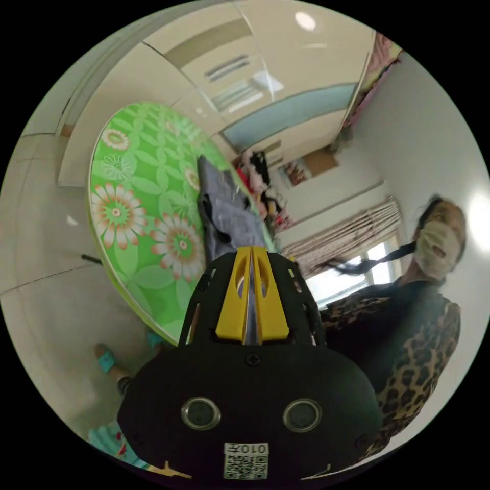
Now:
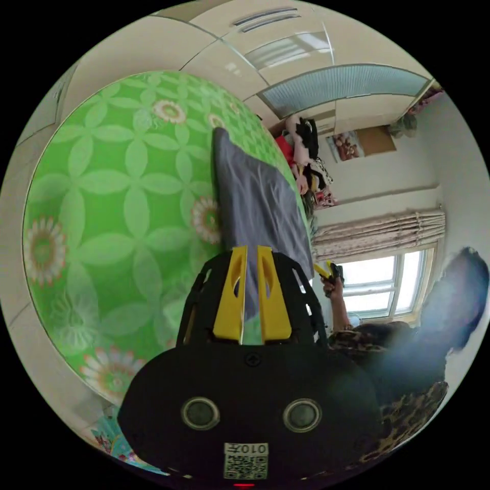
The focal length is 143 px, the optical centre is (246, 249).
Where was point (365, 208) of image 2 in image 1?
[320, 221]
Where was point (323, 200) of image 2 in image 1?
[282, 223]
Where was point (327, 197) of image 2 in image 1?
[286, 220]
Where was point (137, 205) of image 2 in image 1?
[162, 154]
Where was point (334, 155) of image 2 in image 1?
[286, 183]
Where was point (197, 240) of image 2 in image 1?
[188, 182]
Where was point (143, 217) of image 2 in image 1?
[164, 159]
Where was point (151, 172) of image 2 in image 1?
[168, 147]
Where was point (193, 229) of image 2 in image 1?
[186, 178]
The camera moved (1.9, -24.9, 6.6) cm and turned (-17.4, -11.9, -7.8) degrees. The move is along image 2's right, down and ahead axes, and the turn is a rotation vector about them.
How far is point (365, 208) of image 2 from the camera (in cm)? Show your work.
In image 1: (320, 221)
Lens distortion: too large to triangulate
Depth by eye ≈ 151.9 cm
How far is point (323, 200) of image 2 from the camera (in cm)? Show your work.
In image 1: (282, 223)
Lens distortion: too large to triangulate
Depth by eye ≈ 181.4 cm
